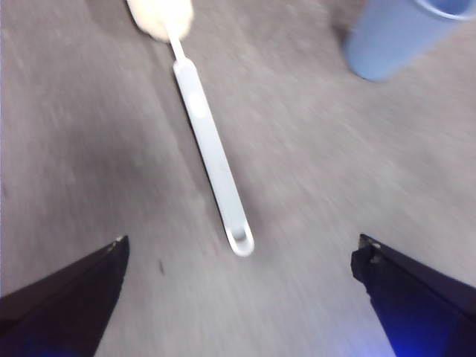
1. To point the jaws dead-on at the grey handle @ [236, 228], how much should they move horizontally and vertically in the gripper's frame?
left by 6 mm; down by 60 mm
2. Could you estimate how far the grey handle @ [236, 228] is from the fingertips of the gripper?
roughly 145 mm
